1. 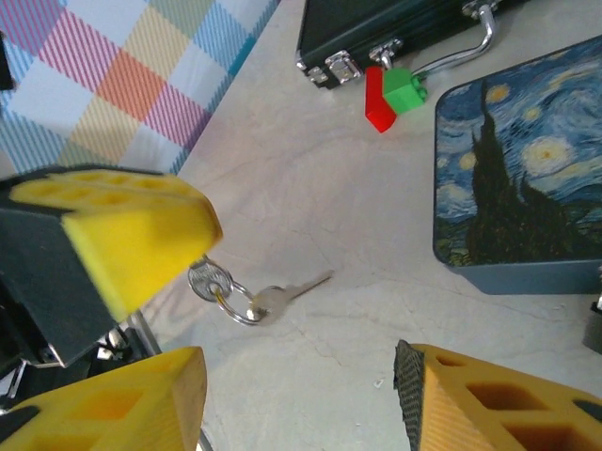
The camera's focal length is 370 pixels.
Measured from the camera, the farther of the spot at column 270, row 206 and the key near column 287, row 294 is the spot at column 270, row 206.
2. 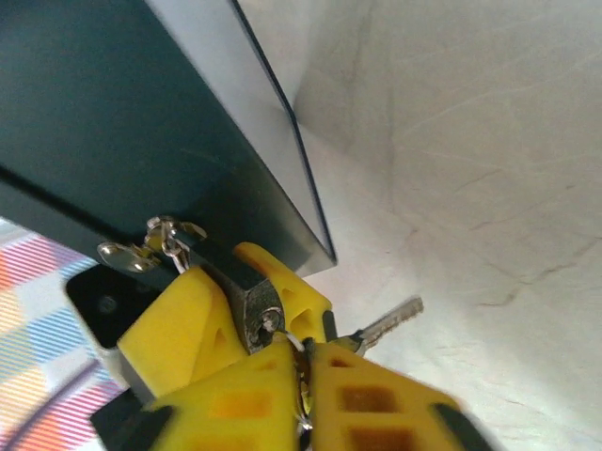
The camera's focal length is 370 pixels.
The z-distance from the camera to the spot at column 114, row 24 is 7.6 centimetres.
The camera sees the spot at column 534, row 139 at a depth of 11.4 centimetres.
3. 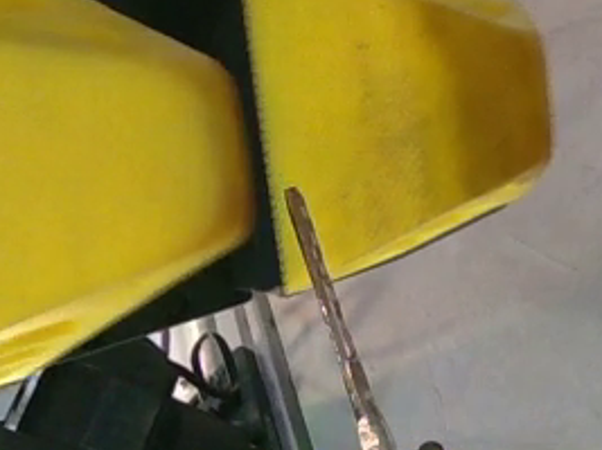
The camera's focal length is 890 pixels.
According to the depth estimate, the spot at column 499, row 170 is 10.5 centimetres from the camera.
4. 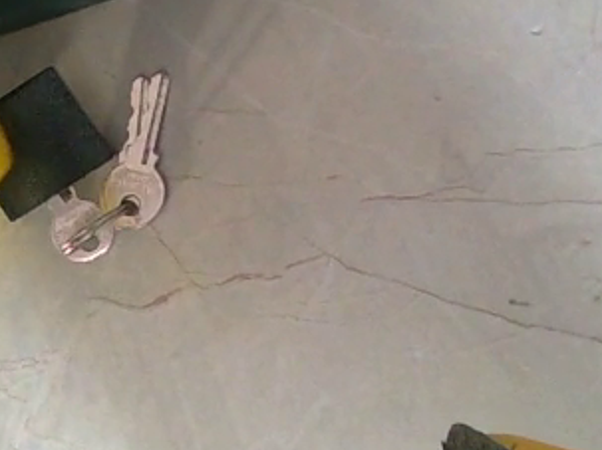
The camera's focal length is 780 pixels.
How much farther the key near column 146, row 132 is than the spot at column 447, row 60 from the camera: 3.0 centimetres.
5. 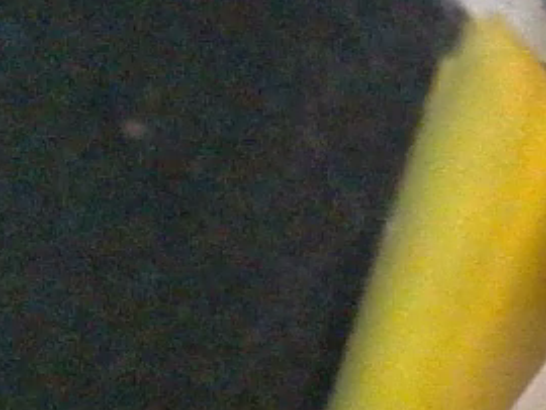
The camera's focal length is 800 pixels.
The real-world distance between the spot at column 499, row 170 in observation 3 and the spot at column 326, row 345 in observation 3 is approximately 44.2 centimetres.
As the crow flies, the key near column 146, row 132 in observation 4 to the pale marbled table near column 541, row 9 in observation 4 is 9.8 centimetres.
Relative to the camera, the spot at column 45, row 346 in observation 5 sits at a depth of 3.9 centimetres.
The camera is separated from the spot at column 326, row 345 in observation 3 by 54.1 centimetres.
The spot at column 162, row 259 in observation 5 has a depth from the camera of 4.1 centimetres.
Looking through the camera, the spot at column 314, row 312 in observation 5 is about 4.4 centimetres away.
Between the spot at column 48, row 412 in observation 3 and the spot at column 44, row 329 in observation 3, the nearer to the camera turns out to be the spot at column 44, row 329 in observation 3.
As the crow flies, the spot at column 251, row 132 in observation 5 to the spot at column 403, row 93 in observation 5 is 0.9 centimetres.
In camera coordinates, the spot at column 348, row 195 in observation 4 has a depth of 17.8 centimetres.
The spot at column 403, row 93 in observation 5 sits 4.3 centimetres from the camera.
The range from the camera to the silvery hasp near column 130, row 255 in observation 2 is 12.9 centimetres.
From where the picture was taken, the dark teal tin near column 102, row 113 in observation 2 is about 9.0 centimetres away.
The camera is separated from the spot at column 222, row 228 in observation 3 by 7.5 centimetres.
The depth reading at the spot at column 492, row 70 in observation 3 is 10.3 centimetres.
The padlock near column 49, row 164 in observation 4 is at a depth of 19.6 centimetres.
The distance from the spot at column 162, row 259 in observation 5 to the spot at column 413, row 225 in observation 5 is 1.4 centimetres.
